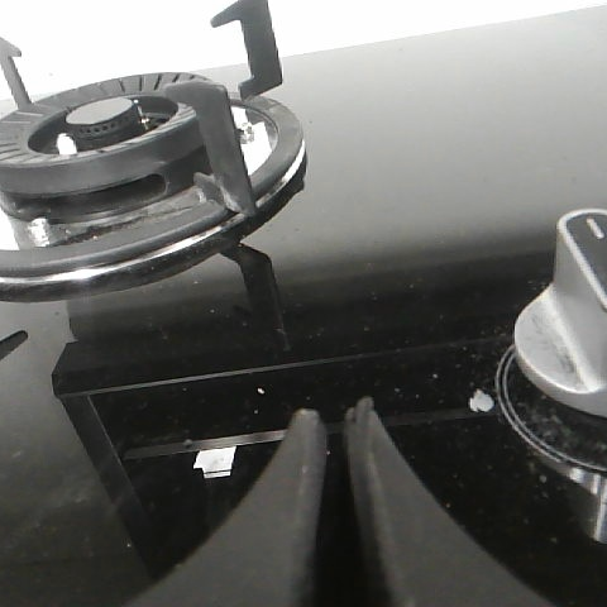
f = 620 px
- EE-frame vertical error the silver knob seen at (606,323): up by 1.6 cm
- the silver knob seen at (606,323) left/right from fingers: right by 5.9 cm
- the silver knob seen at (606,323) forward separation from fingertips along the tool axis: 2.4 cm
